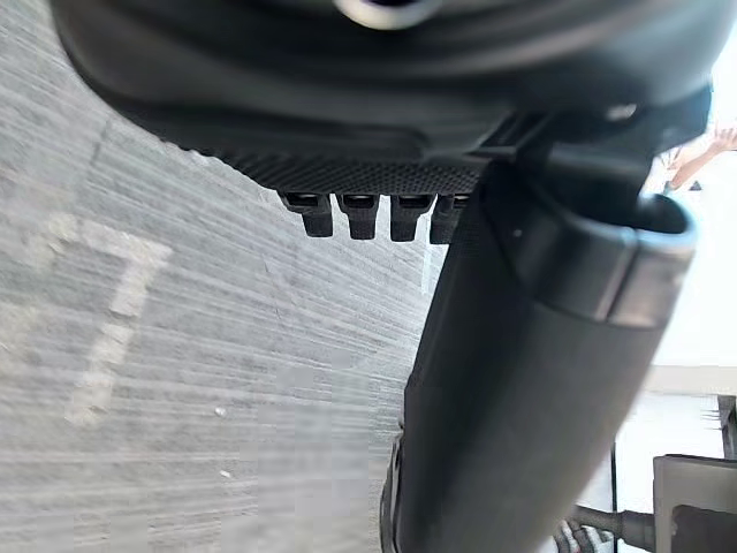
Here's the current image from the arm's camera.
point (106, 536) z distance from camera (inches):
20
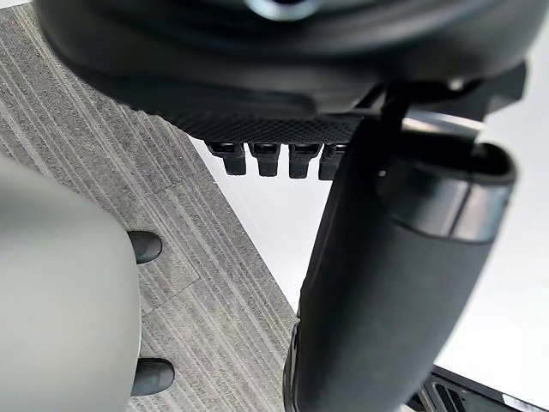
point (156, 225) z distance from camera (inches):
22
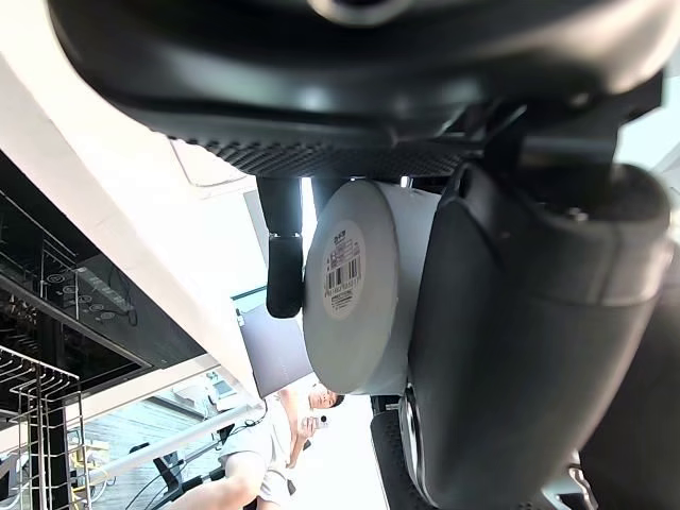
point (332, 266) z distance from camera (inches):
4
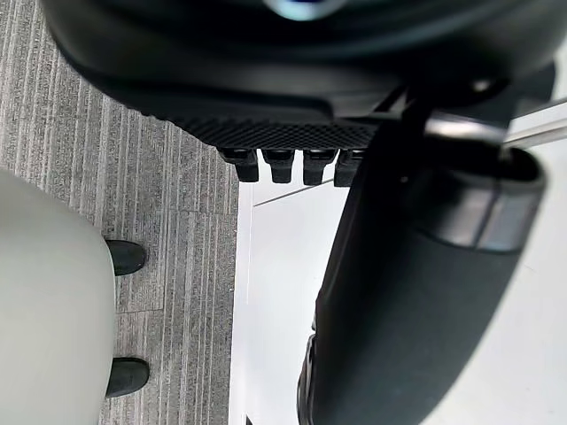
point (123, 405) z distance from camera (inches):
20
